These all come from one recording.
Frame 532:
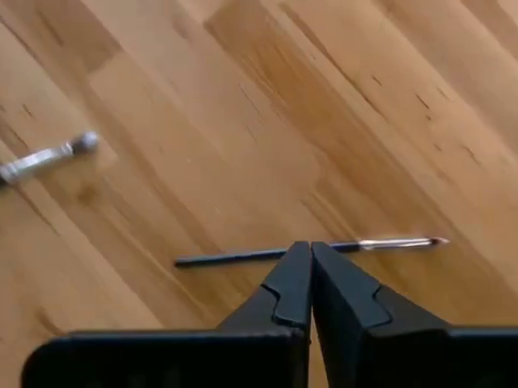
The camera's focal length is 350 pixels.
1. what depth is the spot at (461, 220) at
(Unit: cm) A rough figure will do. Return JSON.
{"estimate_cm": 20}
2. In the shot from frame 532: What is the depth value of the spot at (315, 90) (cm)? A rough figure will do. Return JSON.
{"estimate_cm": 21}
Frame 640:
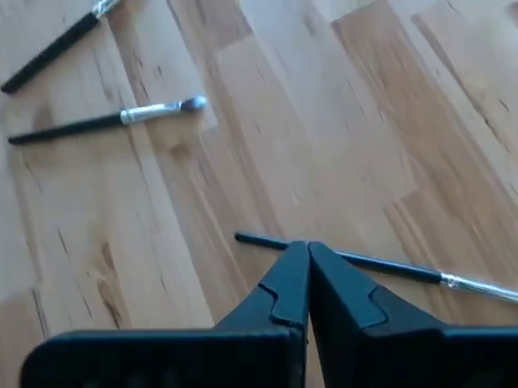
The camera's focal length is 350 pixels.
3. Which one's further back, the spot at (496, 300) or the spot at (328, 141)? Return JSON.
{"estimate": "spot at (328, 141)"}
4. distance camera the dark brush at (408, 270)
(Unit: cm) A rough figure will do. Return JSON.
{"estimate_cm": 17}
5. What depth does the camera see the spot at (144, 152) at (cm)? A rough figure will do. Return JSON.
{"estimate_cm": 22}
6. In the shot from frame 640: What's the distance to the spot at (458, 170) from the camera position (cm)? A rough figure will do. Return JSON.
{"estimate_cm": 18}
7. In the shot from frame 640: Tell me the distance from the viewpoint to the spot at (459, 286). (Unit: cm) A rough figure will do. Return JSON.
{"estimate_cm": 16}
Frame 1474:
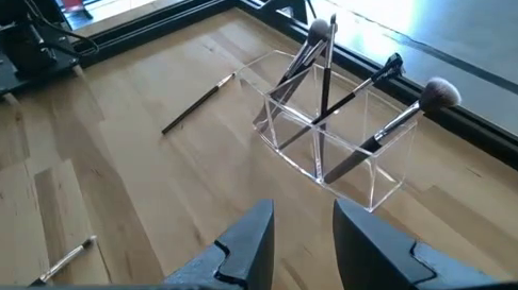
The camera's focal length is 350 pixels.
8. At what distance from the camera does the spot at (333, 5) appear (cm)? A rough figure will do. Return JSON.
{"estimate_cm": 253}
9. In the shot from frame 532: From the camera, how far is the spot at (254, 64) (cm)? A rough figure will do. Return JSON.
{"estimate_cm": 21}
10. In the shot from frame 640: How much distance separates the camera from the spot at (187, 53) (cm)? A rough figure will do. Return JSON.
{"estimate_cm": 23}
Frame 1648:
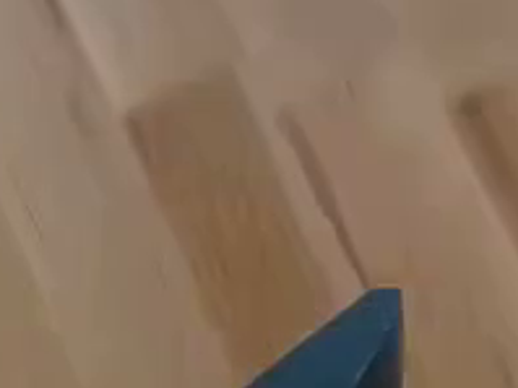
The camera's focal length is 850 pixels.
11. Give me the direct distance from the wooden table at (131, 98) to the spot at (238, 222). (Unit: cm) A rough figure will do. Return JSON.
{"estimate_cm": 5}
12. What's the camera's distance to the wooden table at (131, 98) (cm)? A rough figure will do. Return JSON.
{"estimate_cm": 28}
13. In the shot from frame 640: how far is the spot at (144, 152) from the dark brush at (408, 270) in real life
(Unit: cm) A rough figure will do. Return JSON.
{"estimate_cm": 17}
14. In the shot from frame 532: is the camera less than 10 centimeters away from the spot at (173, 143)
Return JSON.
{"estimate": false}
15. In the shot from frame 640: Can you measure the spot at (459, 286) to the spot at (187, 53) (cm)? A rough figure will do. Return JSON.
{"estimate_cm": 21}
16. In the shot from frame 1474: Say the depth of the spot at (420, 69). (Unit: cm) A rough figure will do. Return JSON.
{"estimate_cm": 183}
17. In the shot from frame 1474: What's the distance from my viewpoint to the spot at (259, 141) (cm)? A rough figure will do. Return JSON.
{"estimate_cm": 40}
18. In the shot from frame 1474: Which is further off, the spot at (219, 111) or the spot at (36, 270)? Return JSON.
{"estimate": "spot at (219, 111)"}
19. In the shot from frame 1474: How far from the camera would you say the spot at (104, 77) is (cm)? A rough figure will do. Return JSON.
{"estimate_cm": 57}
